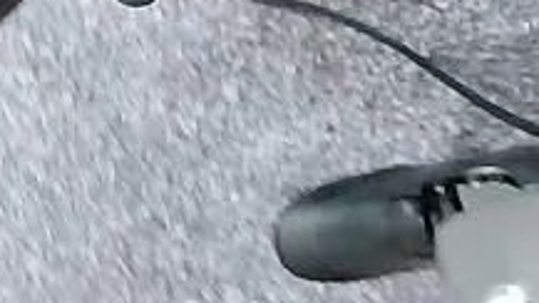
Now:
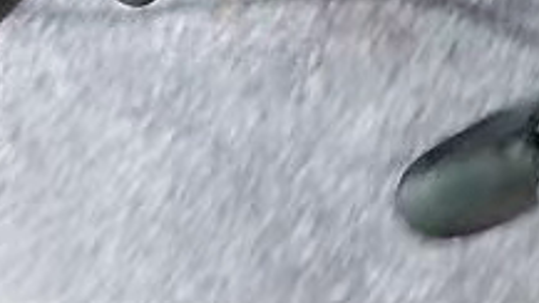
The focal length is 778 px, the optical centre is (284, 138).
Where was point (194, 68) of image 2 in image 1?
[114, 38]
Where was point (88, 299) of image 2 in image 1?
out of view
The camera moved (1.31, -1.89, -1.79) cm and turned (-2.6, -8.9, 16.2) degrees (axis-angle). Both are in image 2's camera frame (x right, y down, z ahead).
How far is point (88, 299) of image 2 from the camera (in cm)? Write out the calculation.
Same point in image 1: out of view, so can't triangulate
Estimated depth ~ 63.9 cm
